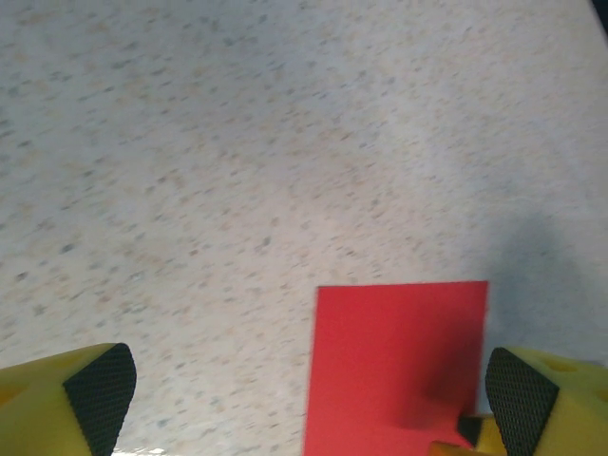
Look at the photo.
What distance separates pixel <73, 82> from the sheet located at <394, 362>, in centimetres? Return JSON.
Answer:
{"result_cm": 26.0}
What distance separates pixel <76, 322> from pixel <541, 214>, in centimetres? Return JSON.
Answer:
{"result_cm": 42.0}
What distance separates pixel <113, 385> from pixel <231, 320>, in centimetres? Return JSON.
Answer:
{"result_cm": 11.6}
What distance separates pixel <293, 314> from pixel <221, 302>, in centimetres? Return JSON.
Answer:
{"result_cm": 4.7}
Range to pixel <231, 320>, in centimetres? Return JSON.
Answer:
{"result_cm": 19.9}
